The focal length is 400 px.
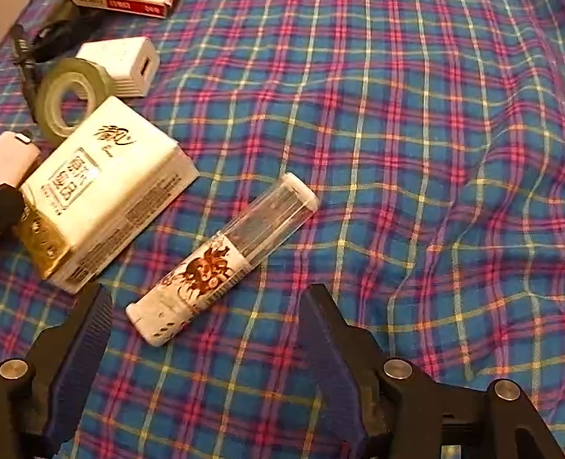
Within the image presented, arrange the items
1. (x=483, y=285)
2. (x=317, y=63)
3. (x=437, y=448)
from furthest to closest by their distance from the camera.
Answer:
(x=317, y=63) > (x=483, y=285) > (x=437, y=448)

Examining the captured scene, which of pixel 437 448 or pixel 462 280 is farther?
pixel 462 280

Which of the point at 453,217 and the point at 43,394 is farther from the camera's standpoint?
the point at 453,217

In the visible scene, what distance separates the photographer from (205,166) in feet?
0.538

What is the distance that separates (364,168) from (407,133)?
0.085ft

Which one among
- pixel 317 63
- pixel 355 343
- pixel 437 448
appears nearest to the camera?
pixel 437 448

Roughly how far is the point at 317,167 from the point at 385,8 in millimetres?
110

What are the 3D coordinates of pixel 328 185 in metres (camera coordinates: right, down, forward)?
(0.018, -0.017, 0.154)

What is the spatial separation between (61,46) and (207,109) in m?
0.107

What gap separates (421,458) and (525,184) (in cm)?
11.6

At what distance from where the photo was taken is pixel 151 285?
14.7cm

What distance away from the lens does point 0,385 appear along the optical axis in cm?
6.0

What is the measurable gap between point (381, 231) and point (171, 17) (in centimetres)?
17.9

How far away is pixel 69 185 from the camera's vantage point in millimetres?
139

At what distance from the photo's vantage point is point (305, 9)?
0.196m

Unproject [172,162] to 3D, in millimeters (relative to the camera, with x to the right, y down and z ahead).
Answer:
(-41, -25, 143)

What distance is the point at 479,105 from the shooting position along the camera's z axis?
0.159 m

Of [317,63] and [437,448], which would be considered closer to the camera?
[437,448]

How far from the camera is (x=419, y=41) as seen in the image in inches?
6.97

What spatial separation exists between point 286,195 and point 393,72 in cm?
8.3

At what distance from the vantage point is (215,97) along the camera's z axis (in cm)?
17.5

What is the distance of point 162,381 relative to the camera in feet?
0.433

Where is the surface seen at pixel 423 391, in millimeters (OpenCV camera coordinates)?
(30, 33, 74)
